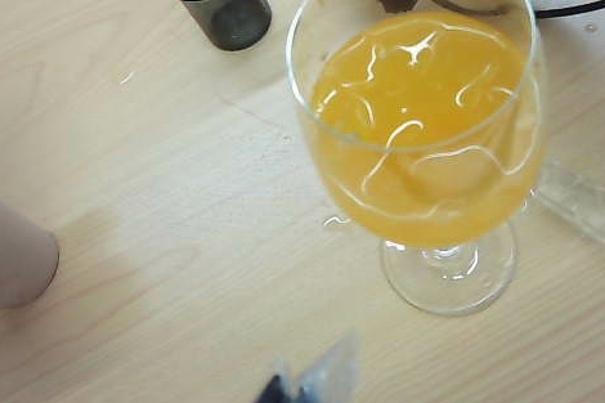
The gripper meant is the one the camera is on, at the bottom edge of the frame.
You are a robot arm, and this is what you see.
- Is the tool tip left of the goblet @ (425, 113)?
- Yep
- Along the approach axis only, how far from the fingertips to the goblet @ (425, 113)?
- The gripper's remaining advance to be level with the goblet @ (425, 113) is 10.3 centimeters.
